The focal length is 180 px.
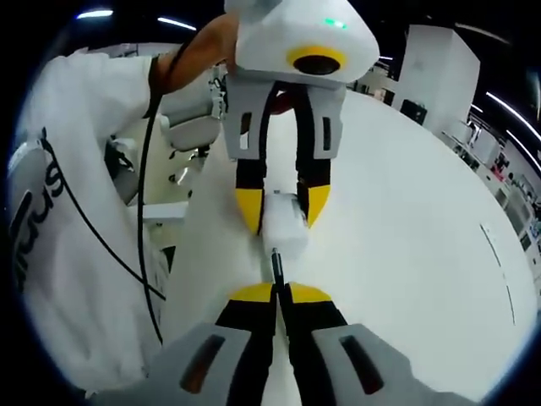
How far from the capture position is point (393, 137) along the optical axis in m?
0.466

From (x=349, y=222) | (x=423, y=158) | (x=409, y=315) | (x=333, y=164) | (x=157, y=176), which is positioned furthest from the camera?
(x=157, y=176)

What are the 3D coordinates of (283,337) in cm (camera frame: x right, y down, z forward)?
(0.2, 9.5, 10.5)

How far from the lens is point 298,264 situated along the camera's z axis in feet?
0.495

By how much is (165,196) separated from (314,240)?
139.5 centimetres

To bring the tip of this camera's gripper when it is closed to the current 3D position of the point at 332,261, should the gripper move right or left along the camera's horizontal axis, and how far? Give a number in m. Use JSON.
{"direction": "right", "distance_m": 0.037}

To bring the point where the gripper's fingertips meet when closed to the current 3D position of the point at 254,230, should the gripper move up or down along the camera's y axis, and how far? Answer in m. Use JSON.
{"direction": "up", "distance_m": 0.034}

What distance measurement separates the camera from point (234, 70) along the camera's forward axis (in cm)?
8.8

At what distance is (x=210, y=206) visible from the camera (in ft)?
0.614

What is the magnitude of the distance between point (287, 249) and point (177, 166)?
1673mm

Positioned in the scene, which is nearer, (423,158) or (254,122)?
(254,122)

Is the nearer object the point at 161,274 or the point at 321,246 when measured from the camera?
the point at 321,246

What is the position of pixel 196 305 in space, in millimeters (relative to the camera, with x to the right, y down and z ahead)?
(-65, 77, 114)

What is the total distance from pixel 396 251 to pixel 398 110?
11.384 feet

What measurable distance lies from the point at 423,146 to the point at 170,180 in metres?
1.690

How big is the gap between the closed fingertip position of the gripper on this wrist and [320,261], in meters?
0.037

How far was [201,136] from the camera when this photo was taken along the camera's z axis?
1.138 m

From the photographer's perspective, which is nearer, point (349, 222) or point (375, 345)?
point (375, 345)

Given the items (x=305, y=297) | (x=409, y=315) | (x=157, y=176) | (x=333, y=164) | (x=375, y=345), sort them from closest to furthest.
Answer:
1. (x=375, y=345)
2. (x=305, y=297)
3. (x=409, y=315)
4. (x=333, y=164)
5. (x=157, y=176)

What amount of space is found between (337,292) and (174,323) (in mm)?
136

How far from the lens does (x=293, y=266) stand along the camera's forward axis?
14.9cm

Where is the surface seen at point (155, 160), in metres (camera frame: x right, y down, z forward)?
(-1.149, -0.433, 1.327)

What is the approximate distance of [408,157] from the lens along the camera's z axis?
36.6cm

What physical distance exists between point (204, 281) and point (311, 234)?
0.109 m

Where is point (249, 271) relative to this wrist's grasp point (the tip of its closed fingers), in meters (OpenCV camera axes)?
(-0.037, -0.002, 0.014)

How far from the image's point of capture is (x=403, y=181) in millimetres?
272

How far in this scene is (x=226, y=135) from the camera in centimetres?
11.8
